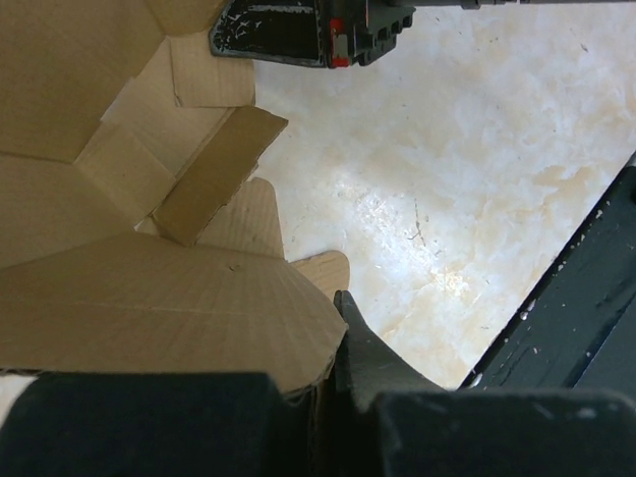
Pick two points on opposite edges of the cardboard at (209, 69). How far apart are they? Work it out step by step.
Real size: about 4.6 cm
Opposite edges: (173, 73), (252, 65)
Size in the image = sqrt((252 - 173)^2 + (73 - 65)^2) = 79 px
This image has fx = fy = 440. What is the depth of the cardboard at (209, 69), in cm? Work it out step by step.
Depth = focal length * real size / size in the image = 440 * 4.6 / 79 = 25.6 cm
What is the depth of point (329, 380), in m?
0.078
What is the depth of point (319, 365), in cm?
8.5
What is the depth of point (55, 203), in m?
0.199
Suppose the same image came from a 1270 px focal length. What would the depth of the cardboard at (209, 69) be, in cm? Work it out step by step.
Depth = focal length * real size / size in the image = 1270 * 4.6 / 79 = 73.9 cm
